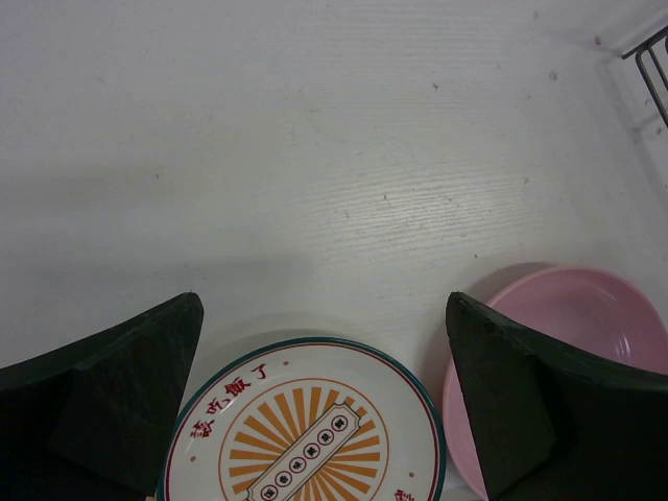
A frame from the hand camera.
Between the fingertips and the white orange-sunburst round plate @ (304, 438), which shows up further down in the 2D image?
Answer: the white orange-sunburst round plate @ (304, 438)
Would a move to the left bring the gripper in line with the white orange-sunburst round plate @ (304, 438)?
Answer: yep
